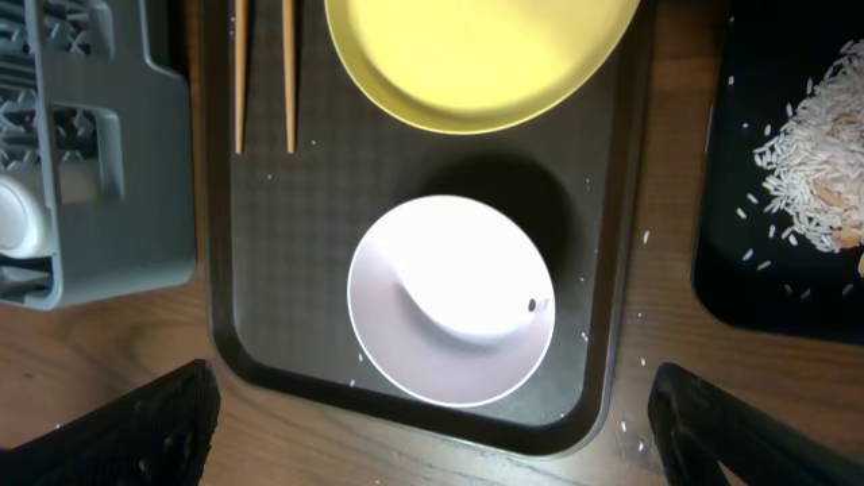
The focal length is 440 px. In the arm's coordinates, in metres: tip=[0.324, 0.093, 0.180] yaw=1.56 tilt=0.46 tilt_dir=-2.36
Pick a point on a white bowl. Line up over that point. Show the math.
White bowl: pixel (451, 296)
Spot straight below the gripper: (528, 267)
Gap right in the image ≈ -0.050 m
Gap up in the image ≈ -0.024 m
Image right, in the arm's axes = (cos(yaw), sin(yaw)) = (cos(1.56), sin(1.56)) = (0.011, 1.000)
Image up, in the arm's axes = (-sin(yaw), cos(yaw)) = (-1.000, 0.011)
Move = gap right * image right + gap up * image up = -0.050 * (0.011, 1.000) + (-0.024) * (-1.000, 0.011) = (0.023, -0.050) m
Target = tip + move = (0.324, 0.093) + (0.023, -0.050) = (0.347, 0.043) m
Distance to move = sqrt(0.023^2 + (-0.050)^2) = 0.055 m
Already lined up (within 0.02 m)? 0.055 >= 0.02, so no
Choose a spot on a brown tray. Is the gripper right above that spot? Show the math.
Brown tray: pixel (294, 207)
Spot straight below the gripper: (528, 267)
Gap right in the image ≈ -0.170 m
Gap up in the image ≈ 0.033 m
Image right, in the arm's axes = (cos(yaw), sin(yaw)) = (cos(1.56), sin(1.56)) = (0.011, 1.000)
Image up, in the arm's axes = (-sin(yaw), cos(yaw)) = (-1.000, 0.011)
Move = gap right * image right + gap up * image up = -0.170 * (0.011, 1.000) + 0.033 * (-1.000, 0.011) = (-0.035, -0.170) m
Target = tip + move = (0.324, 0.093) + (-0.035, -0.170) = (0.289, -0.077) m
Distance to move = sqrt((-0.035)^2 + (-0.170)^2) = 0.174 m
Lined up (within 0.02 m)? 0.174 >= 0.02, so no
